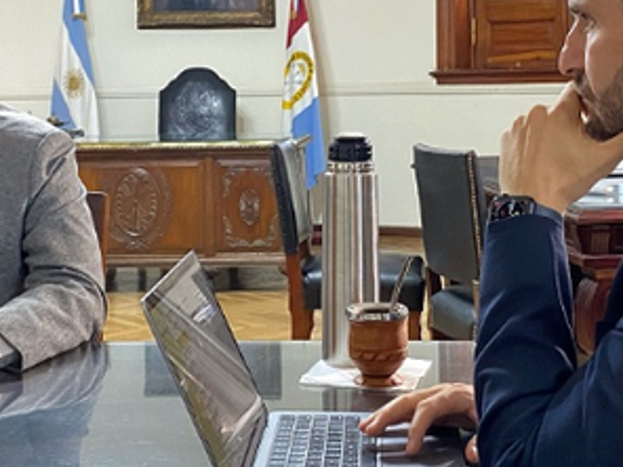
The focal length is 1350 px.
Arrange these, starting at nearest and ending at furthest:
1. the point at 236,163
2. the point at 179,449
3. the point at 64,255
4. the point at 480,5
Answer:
the point at 179,449
the point at 64,255
the point at 236,163
the point at 480,5

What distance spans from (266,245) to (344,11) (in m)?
2.04

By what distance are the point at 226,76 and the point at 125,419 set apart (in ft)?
22.8

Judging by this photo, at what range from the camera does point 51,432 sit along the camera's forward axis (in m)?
1.39

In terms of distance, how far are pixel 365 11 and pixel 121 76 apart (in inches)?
60.6

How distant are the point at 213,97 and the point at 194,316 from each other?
20.5 feet

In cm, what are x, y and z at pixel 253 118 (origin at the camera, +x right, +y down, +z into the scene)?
(-36, -71, 833)

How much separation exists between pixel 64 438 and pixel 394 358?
44 cm

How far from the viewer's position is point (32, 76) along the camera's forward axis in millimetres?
8250

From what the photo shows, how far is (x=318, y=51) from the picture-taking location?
829 cm

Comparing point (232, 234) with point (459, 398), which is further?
point (232, 234)

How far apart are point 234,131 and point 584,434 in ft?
21.2

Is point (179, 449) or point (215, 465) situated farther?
point (179, 449)

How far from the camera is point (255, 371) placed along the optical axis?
67.9 inches

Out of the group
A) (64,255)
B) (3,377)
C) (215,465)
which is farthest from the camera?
(64,255)

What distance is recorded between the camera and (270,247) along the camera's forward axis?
22.3ft

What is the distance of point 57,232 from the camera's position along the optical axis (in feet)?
6.84

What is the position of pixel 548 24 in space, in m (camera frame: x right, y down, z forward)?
(1.37, -1.21, 7.93)

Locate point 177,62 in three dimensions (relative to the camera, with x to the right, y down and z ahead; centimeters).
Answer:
(-82, -105, 825)

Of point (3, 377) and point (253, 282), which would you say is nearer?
point (3, 377)

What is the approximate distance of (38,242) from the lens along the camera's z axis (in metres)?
2.08

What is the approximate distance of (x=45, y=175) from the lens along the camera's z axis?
2.14 metres

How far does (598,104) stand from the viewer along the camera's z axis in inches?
49.2
